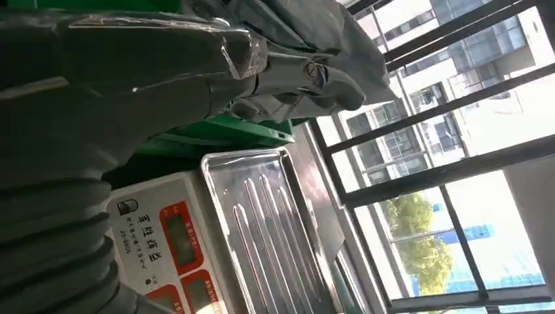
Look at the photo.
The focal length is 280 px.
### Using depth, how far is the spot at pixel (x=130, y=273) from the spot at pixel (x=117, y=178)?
Roughly 0.104 m.

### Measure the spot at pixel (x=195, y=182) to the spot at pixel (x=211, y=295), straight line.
Around 0.116 m.

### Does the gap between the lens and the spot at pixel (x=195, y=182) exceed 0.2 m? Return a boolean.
true

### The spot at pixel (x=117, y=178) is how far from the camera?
Estimated at 0.302 m.

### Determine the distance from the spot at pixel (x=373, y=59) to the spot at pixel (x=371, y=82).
That's roughly 0.021 m.

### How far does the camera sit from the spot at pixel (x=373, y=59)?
0.268 m.

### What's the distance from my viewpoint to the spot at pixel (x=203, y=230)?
It's 0.292 m away.

